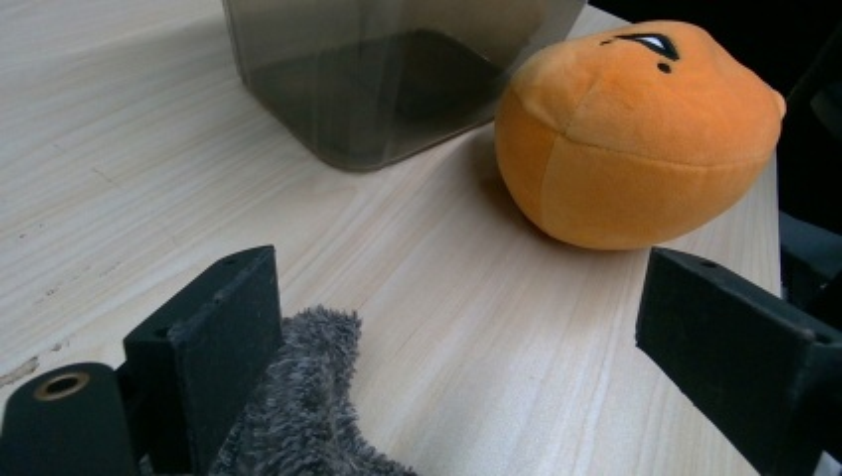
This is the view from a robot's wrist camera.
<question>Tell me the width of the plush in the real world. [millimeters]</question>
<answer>Looks like 94mm.</answer>
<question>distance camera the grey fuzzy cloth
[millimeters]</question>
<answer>The grey fuzzy cloth sits about 112mm away.</answer>
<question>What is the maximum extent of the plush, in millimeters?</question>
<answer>133mm, roughly.</answer>
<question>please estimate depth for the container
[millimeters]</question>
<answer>189mm or so.</answer>
